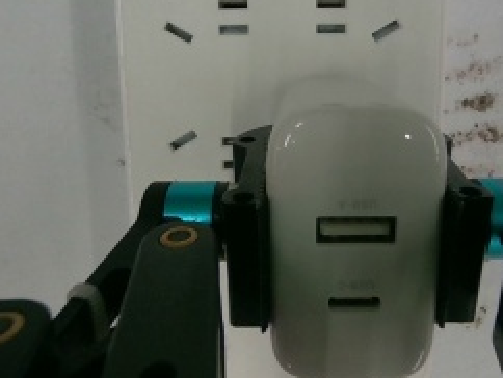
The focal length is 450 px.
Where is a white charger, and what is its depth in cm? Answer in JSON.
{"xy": [360, 252], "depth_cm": 7.9}
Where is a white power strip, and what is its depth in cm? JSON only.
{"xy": [275, 13], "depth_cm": 11.6}
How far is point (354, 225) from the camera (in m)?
0.078
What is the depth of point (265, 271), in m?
0.080
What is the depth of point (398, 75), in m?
0.119
